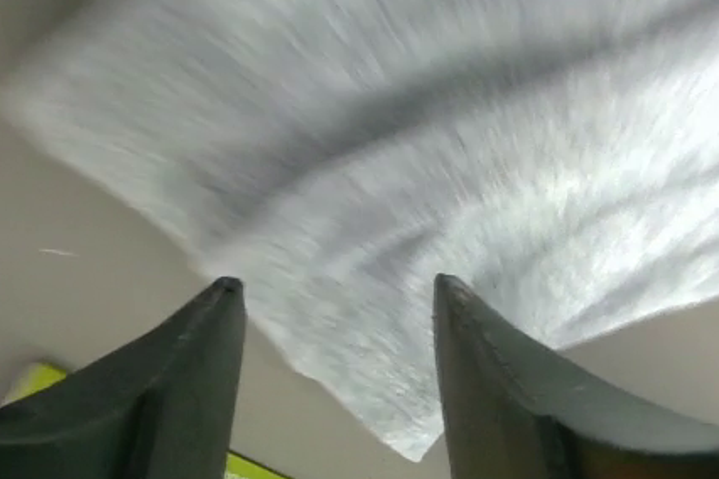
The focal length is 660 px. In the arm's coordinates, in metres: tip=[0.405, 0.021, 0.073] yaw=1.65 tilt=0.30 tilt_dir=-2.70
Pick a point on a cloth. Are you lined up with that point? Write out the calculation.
Cloth: pixel (530, 51)
Where the gripper would land: (355, 180)
Error right in the image ≈ 0.043 m
Error up in the image ≈ 0.041 m
Image right, in the arm's axes = (cos(yaw), sin(yaw)) = (cos(1.65), sin(1.65)) = (-0.079, 0.997)
Image up, in the arm's axes = (-sin(yaw), cos(yaw)) = (-0.997, -0.079)
Move = error right × image right + error up × image up = 0.043 × (-0.079, 0.997) + 0.041 × (-0.997, -0.079) = (-0.044, 0.040) m
Target = tip + move = (0.405, 0.021) + (-0.044, 0.040) = (0.361, 0.061) m
Length of the move = √((-0.044)² + 0.040²) = 0.059 m
Lined up (within 0.02 m)? 0.059 ≥ 0.02, so no
